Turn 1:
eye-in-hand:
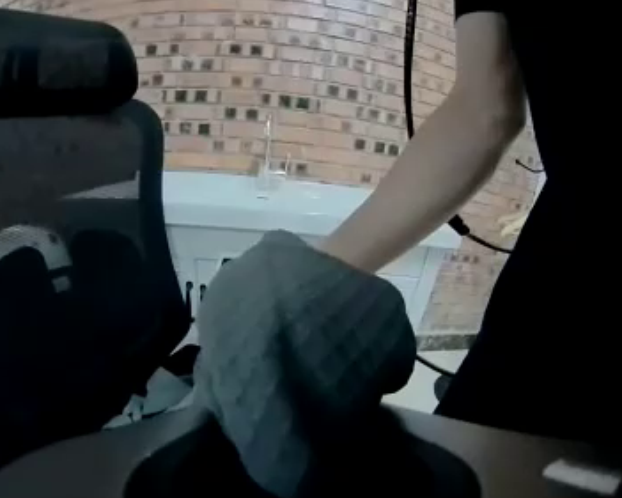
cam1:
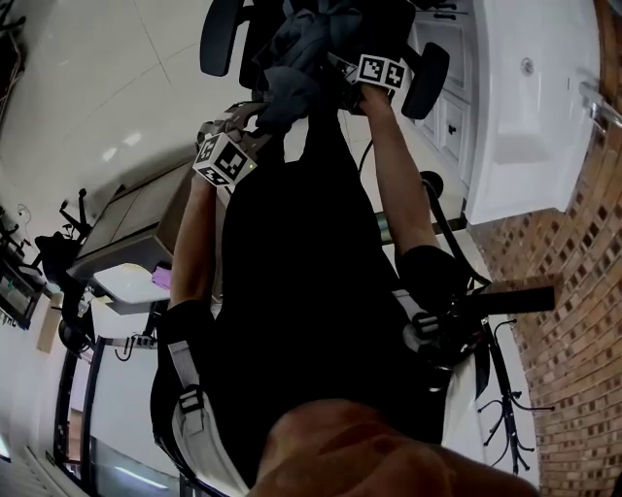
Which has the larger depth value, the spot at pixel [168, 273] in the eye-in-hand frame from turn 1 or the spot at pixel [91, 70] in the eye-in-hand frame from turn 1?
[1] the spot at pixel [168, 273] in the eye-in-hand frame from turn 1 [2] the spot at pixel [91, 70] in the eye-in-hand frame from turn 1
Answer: 1
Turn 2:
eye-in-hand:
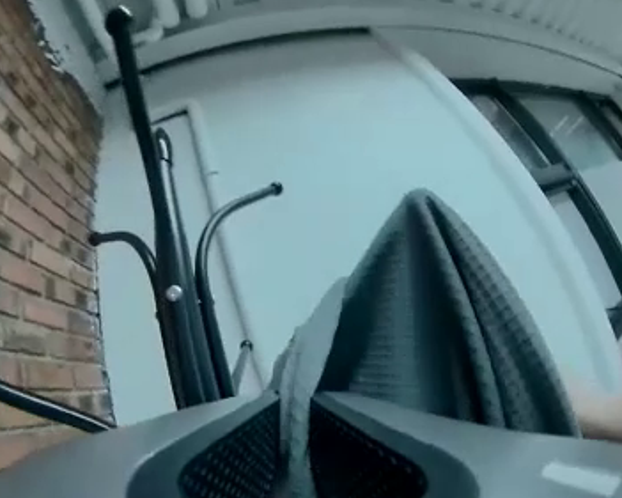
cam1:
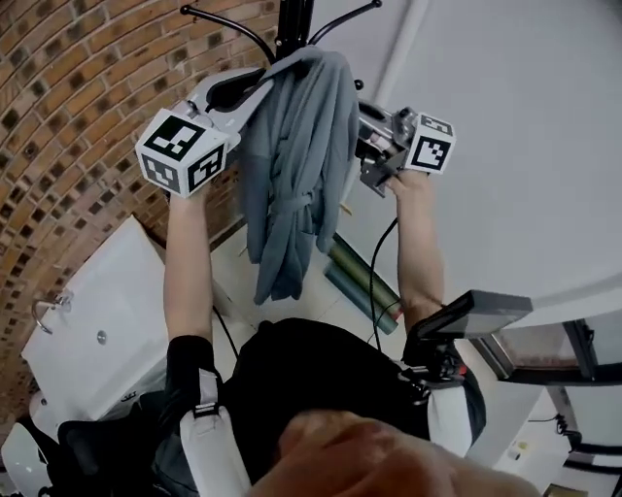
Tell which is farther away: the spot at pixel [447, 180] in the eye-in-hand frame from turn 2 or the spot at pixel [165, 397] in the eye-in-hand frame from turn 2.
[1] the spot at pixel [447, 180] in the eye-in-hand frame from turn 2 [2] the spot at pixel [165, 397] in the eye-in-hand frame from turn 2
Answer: 1
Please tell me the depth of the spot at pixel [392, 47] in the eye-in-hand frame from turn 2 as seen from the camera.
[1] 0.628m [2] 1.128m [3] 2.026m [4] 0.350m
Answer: 2
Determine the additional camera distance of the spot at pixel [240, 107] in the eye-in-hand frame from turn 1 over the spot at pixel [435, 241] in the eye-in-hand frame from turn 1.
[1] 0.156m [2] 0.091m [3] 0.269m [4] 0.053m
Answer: 3
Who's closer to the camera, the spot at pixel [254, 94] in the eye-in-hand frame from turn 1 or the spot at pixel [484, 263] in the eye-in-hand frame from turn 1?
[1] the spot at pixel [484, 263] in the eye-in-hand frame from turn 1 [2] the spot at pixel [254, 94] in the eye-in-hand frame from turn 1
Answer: 2
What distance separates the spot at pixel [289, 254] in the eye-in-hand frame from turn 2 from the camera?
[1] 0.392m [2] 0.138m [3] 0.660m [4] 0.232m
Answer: 3
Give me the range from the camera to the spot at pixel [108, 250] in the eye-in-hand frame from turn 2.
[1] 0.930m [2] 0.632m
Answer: 2
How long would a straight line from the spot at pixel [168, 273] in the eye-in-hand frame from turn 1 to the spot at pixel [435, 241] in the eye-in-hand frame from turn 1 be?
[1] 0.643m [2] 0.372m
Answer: 1
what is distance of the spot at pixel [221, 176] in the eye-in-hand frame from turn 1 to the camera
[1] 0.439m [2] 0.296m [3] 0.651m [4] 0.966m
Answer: 4
